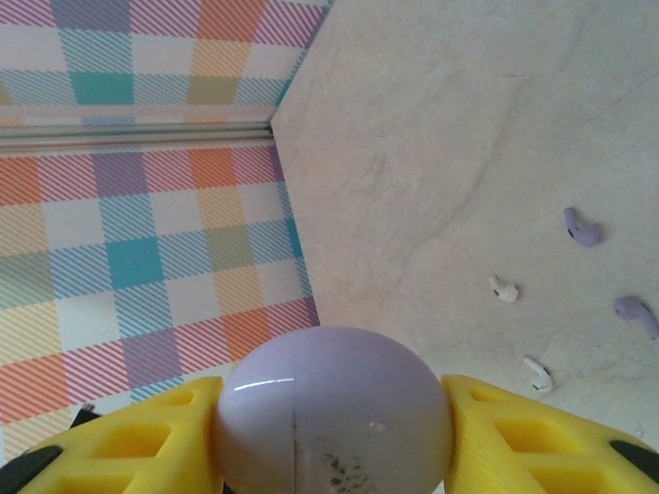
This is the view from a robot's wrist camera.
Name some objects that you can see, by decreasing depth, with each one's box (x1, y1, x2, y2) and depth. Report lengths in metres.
colorful plaid fabric: [0, 145, 318, 464], 0.721 m
colorful plaid fabric: [0, 0, 332, 126], 0.584 m
white earbud: [489, 275, 519, 303], 0.355 m
white earbud: [524, 356, 553, 393], 0.341 m
purple earbud: [564, 208, 601, 247], 0.286 m
purple earbud: [613, 296, 659, 340], 0.275 m

